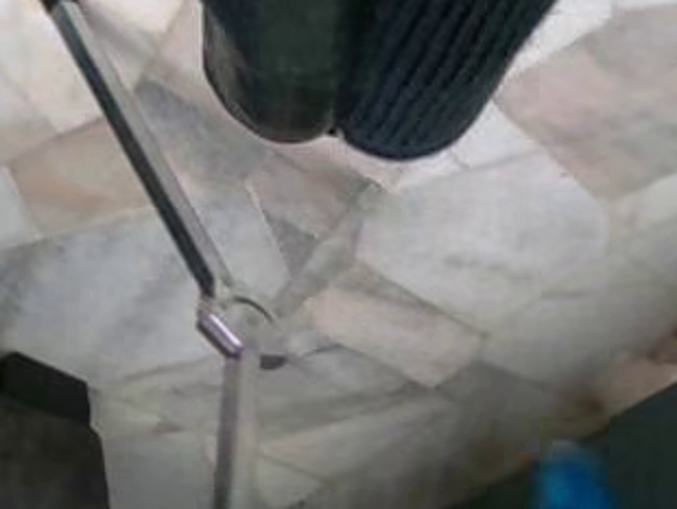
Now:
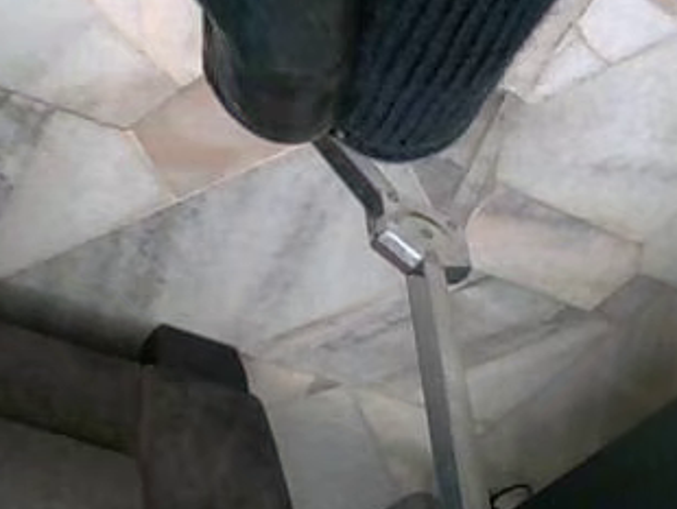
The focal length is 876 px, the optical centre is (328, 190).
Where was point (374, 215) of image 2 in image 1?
[206, 296]
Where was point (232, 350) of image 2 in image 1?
[82, 384]
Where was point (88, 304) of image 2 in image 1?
out of view
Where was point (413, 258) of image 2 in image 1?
[233, 344]
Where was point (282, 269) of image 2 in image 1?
[139, 315]
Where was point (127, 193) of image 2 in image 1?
out of view
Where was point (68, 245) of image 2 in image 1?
out of view
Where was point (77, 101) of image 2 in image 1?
out of view
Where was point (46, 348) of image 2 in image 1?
out of view
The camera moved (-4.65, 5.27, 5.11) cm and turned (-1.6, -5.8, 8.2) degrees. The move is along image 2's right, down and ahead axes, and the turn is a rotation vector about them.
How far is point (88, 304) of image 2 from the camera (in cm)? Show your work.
Match in image 1: out of view, so can't triangulate
Depth ≈ 106.3 cm
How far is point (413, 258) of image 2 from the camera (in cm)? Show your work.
Match in image 1: (233, 344)
Lens distortion: small
Corrected for the turn = (233, 344) rotated by (1.6, 5.8, -8.2) degrees = (343, 324)
Parallax in x = 343 - 413 = -70 px
Pixels from centre = 343 - 328 = 15 px
Depth = (focal length × move right - pixels from centre × move ahead) / parallax = (876 × (-4.65) - 15 × 5.11) / (-70) = (-4073.4 - 76.65) / (-70) = -4150.05 / (-70) = 59.3 cm
